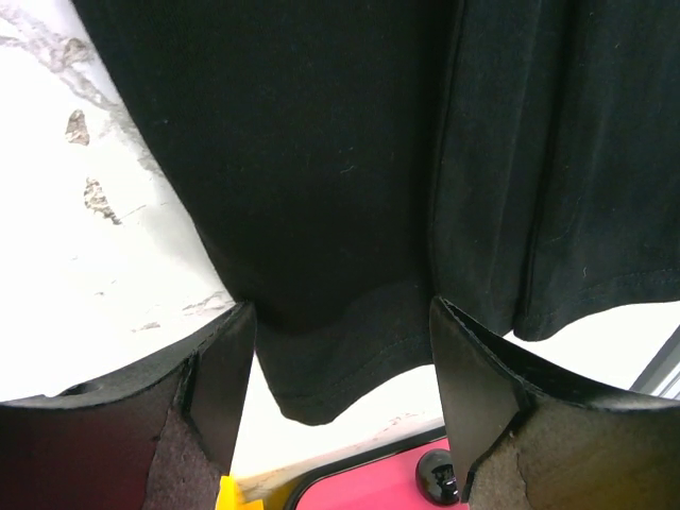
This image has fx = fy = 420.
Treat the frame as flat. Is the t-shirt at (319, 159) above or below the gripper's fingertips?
above
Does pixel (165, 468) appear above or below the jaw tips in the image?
below
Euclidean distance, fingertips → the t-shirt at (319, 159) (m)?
0.055 m
